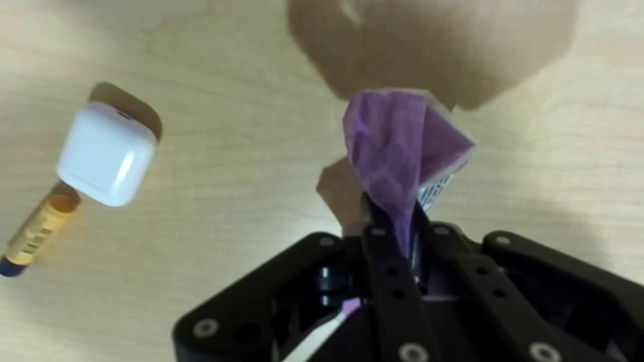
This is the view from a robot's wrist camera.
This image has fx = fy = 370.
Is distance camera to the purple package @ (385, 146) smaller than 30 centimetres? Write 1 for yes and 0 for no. 1
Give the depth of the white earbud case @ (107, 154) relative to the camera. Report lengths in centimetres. Looks like 20.1 centimetres.
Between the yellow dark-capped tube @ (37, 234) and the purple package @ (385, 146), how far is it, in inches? That's roughly 8.8 inches.
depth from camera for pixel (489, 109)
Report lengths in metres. Around 0.195 metres.
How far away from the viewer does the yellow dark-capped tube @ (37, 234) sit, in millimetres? The depth is 229 millimetres.
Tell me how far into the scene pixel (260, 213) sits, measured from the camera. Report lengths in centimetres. About 22.8 centimetres.
